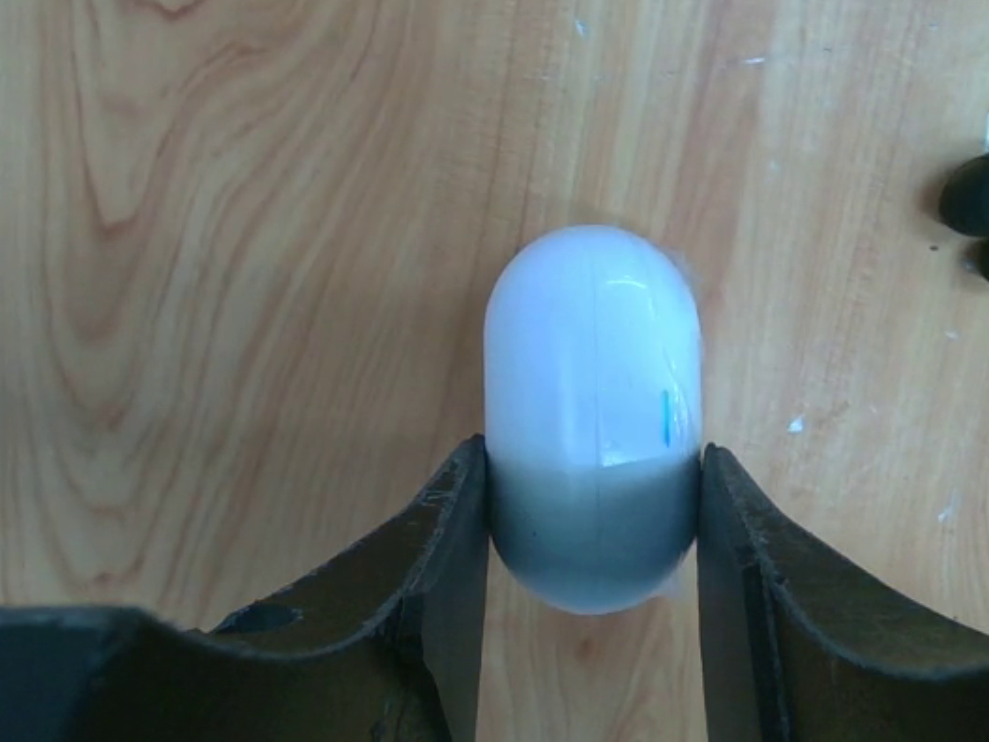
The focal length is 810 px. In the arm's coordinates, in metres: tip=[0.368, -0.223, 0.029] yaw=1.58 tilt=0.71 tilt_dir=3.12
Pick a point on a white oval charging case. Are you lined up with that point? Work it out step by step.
White oval charging case: pixel (592, 386)
Going straight down, the gripper lands at: (599, 460)
Offset right in the picture ≈ -0.002 m
Offset up in the picture ≈ 0.018 m
Picture right, in the arm's axes = (cos(yaw), sin(yaw)) = (cos(1.58), sin(1.58)) = (-0.009, 1.000)
Picture up, in the arm's axes = (-sin(yaw), cos(yaw)) = (-1.000, -0.009)
Move = offset right · picture right + offset up · picture up = -0.002 · (-0.009, 1.000) + 0.018 · (-1.000, -0.009) = (-0.018, -0.002) m
Target = tip + move = (0.368, -0.223) + (-0.018, -0.002) = (0.350, -0.225) m
Distance to move = √((-0.018)² + (-0.002)²) = 0.018 m
Lined up (within 0.02 m)? 0.018 < 0.02, so yes
